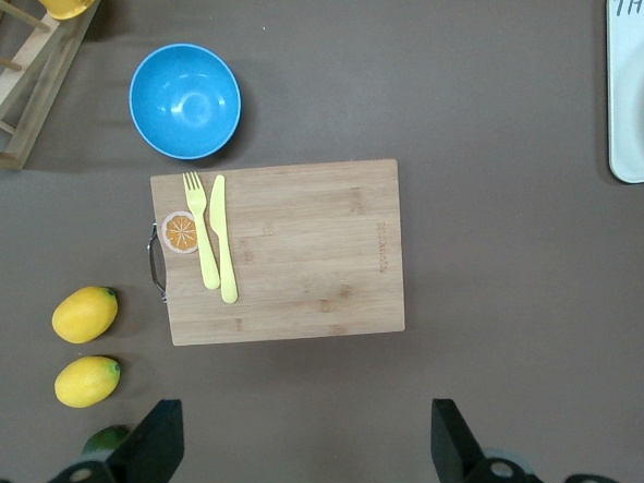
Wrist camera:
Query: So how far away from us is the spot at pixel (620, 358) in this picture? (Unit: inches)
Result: 23.6 inches.
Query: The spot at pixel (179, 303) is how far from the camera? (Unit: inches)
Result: 23.1 inches.
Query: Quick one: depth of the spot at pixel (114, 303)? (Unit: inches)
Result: 22.8 inches.
